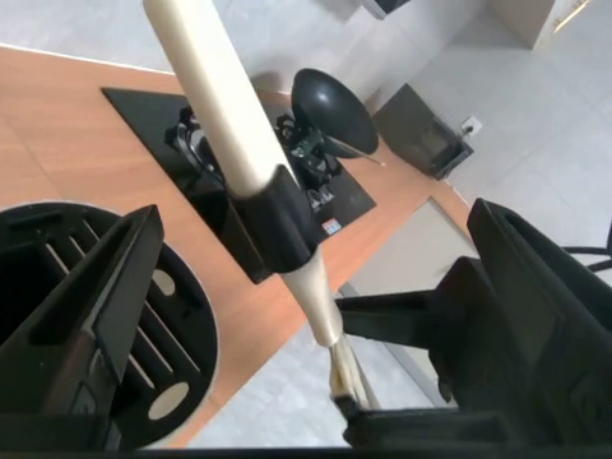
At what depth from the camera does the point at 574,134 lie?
154.5 cm

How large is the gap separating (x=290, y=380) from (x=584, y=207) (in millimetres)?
1306

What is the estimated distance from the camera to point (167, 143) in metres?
0.630

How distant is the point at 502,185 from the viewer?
1689mm

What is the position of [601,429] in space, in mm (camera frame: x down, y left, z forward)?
(36, -53, 74)

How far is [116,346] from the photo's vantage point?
0.089 metres

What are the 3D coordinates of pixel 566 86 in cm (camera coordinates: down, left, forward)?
(-52.5, -95.5, 152.7)

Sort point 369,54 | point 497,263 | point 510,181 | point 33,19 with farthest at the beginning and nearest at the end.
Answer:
point 510,181
point 369,54
point 33,19
point 497,263

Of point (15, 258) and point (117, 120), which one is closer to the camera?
point (15, 258)

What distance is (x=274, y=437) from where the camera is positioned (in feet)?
4.766

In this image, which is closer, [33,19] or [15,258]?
[15,258]

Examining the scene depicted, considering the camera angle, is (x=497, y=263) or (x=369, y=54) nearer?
(x=497, y=263)

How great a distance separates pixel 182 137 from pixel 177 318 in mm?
454

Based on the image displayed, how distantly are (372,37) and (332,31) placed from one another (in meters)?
0.225

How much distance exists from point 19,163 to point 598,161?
1768mm

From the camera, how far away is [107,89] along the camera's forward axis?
61.0 centimetres

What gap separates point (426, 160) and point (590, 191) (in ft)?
1.984

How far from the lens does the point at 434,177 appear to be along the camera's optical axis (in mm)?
1717

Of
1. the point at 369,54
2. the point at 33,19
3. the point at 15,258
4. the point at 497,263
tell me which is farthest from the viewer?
the point at 369,54

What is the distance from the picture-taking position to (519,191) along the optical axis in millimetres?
1676

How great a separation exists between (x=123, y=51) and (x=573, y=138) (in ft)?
5.139

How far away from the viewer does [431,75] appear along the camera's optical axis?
171.9 cm

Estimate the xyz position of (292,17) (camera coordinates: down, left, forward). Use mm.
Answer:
(-472, 29, 912)
